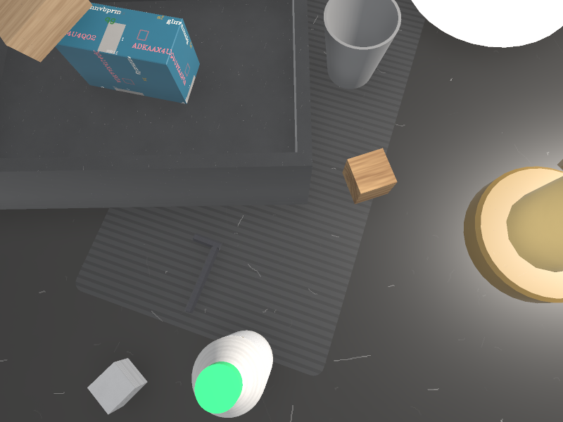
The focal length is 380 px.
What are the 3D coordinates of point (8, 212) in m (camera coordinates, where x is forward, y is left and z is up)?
(0.442, 0.319, -0.001)

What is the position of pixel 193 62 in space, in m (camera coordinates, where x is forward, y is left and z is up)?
(0.461, 0.107, 0.182)

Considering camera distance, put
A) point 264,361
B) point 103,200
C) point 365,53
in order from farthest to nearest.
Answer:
1. point 103,200
2. point 365,53
3. point 264,361

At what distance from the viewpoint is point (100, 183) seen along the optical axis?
35.6 cm

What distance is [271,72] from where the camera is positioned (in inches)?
18.72

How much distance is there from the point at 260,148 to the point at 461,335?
0.300m

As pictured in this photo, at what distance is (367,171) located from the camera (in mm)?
399

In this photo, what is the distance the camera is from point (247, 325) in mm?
402

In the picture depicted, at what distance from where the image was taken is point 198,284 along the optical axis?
406 mm

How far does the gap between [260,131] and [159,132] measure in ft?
0.402

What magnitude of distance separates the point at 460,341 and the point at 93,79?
514 millimetres

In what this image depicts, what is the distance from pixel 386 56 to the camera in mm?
480

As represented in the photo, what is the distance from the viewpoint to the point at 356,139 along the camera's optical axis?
0.452 m

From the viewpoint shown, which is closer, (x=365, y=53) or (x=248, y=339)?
(x=248, y=339)

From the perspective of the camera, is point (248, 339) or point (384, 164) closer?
point (248, 339)

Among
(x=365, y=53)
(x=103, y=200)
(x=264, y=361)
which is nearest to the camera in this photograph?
(x=264, y=361)

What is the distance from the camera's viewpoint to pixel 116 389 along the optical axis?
35.9cm

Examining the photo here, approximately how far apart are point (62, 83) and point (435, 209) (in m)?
0.484

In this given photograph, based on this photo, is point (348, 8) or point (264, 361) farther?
point (348, 8)

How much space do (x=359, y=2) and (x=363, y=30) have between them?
3.7 centimetres

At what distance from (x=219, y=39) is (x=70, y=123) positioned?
0.214 meters

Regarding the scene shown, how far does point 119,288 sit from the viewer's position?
41.6 cm

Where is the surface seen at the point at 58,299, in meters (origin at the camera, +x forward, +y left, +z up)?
(0.415, 0.245, -0.097)
